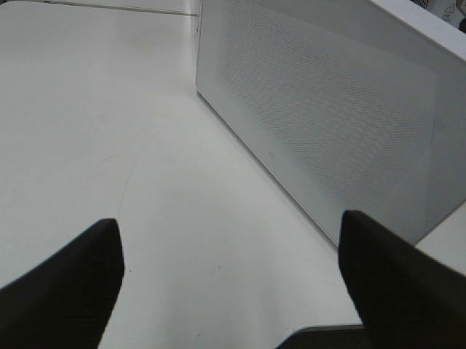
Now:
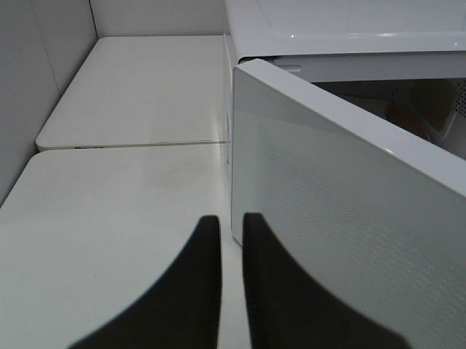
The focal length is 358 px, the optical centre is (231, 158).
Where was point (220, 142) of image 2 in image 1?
[192, 14]
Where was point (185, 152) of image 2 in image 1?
[156, 19]
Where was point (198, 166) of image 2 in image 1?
[168, 33]
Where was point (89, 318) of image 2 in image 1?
[64, 138]
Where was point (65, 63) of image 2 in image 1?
out of view
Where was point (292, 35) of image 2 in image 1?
out of view
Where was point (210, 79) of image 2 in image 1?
out of view
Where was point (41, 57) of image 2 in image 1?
out of view
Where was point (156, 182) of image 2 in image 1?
[127, 42]
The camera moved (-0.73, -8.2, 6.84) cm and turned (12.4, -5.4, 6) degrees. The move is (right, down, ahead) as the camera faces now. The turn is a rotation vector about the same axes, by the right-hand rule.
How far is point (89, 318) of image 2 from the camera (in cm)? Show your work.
Same point in image 1: (64, 138)
Lens distortion: small
With the camera's turn undone = (64, 138) rotated by (-12.4, 5.4, -6) degrees = (104, 231)
Parallax in y = 231 - 318 = -87 px
Pixels from centre = 231 - 158 = 73 px
Depth = (focal length * move down - pixels from centre * move ahead) / parallax = (358 * (-8.2) - 73 * 6.84) / (-87) = (-2935.6 - 499.32) / (-87) = -3434.92 / (-87) = 39.5 cm
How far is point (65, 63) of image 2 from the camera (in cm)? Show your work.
Same point in image 1: out of view, so can't triangulate
Depth ~ 85.8 cm
